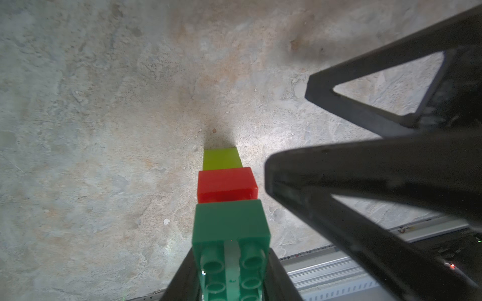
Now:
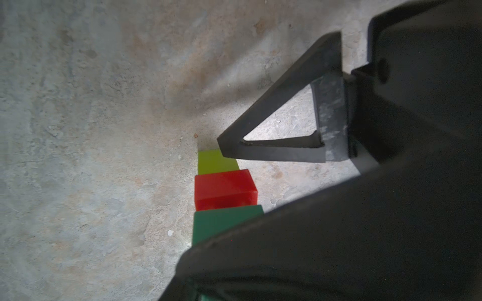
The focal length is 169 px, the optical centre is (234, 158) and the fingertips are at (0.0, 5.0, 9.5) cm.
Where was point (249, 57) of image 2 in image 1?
[280, 68]
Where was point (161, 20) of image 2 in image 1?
[208, 17]
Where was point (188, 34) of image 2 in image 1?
[230, 35]
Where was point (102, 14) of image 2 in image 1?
[156, 0]
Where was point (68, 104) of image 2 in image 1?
[101, 74]
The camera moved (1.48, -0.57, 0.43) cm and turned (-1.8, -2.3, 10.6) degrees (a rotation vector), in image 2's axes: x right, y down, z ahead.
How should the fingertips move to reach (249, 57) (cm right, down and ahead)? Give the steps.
In image 1: (280, 68)
Lens distortion: small
Without the rotation = (280, 68) rotated by (1.8, 2.3, -10.6) degrees = (270, 52)
Disparity in x = 270 - 249 = 21 px
Pixels from centre = 270 - 234 = 36 px
Depth = (focal length · move right - pixels from centre · move ahead) / disparity = (169 · 1.48 - 36 · 0.43) / 21 = (250.12 - 15.48) / 21 = 234.64 / 21 = 11.2 cm
Right of the camera ≈ 1.0 cm
Down from the camera ≈ -6.3 cm
Offset = (right, down, depth) - fingertips = (1.0, -6.3, 11.2) - (0.0, 5.0, 9.5) = (1.0, -11.3, 1.7) cm
Between the fingers? no
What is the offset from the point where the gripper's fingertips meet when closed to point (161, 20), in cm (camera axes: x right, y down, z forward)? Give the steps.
In image 1: (208, 17)
Lens distortion: small
Without the rotation = (208, 17) rotated by (1.8, 2.3, -10.6) degrees = (188, 16)
Disparity in x = 188 - 161 = 27 px
Pixels from centre = 188 - 234 = -46 px
Depth = (focal length · move right - pixels from centre · move ahead) / disparity = (169 · 1.48 - (-46) · 0.43) / 27 = (250.12 - (-19.78)) / 27 = 269.9 / 27 = 10.0 cm
Right of the camera ≈ -4.3 cm
Down from the camera ≈ -7.7 cm
Offset = (right, down, depth) - fingertips = (-4.3, -7.7, 10.0) - (0.0, 5.0, 9.5) = (-4.3, -12.7, 0.5) cm
Between the fingers? no
